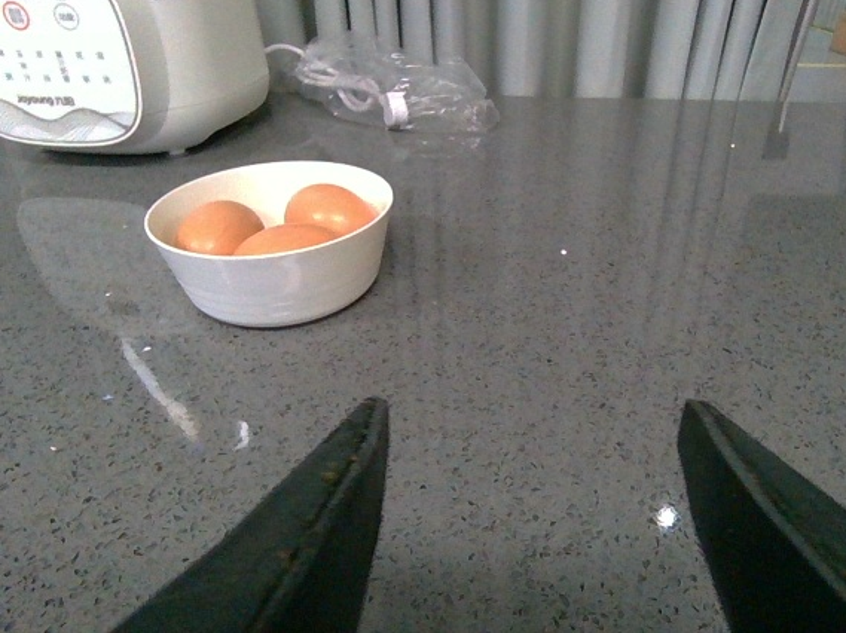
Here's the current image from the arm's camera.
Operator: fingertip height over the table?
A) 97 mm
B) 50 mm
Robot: A
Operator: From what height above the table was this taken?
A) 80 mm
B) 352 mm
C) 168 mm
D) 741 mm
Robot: C
